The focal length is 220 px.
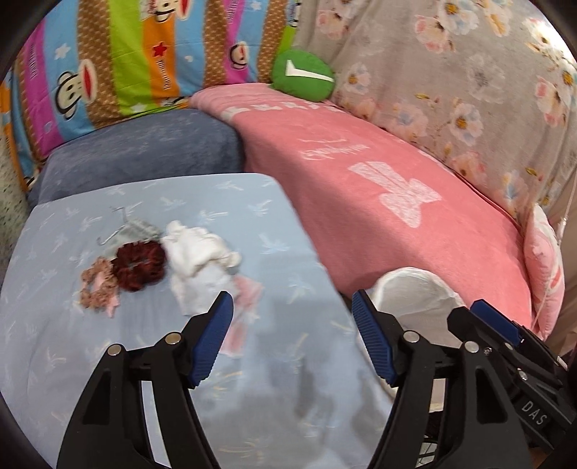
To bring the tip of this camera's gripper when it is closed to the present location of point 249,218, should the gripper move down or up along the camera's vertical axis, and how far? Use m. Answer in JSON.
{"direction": "up", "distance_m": 0.064}

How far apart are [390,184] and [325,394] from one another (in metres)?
0.475

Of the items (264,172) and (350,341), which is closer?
(350,341)

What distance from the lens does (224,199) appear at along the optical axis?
39.6 centimetres

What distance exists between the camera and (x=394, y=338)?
0.074 meters

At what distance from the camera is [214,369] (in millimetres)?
200

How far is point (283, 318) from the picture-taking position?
266 millimetres

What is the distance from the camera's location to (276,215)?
0.398 m

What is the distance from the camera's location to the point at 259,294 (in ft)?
0.916

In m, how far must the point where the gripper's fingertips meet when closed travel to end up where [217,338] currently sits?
0.056

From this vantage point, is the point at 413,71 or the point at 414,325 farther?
the point at 413,71

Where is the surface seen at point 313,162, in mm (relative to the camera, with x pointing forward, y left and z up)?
(492, -47, 169)

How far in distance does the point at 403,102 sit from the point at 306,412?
3.618 ft

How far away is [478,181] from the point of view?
0.682 meters

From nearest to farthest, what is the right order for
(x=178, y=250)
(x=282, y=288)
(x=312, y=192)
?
(x=178, y=250)
(x=282, y=288)
(x=312, y=192)

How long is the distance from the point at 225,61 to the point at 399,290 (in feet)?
3.549

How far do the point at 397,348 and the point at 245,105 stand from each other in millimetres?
847

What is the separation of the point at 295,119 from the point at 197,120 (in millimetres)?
368

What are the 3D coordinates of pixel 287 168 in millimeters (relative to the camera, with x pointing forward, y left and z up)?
(539, 16, 169)

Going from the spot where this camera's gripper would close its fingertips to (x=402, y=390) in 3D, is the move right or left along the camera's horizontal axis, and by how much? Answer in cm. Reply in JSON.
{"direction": "right", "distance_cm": 3.3}

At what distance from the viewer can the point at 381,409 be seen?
19.5cm

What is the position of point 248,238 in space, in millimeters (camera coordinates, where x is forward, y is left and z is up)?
(345, 71, -4)

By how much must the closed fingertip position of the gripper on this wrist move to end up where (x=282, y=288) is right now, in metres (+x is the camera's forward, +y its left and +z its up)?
(0.167, 0.015, -0.037)

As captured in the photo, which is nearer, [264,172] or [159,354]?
[159,354]

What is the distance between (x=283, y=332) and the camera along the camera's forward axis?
0.828 ft

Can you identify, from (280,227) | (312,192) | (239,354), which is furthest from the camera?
(312,192)

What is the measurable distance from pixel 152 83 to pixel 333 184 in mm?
811
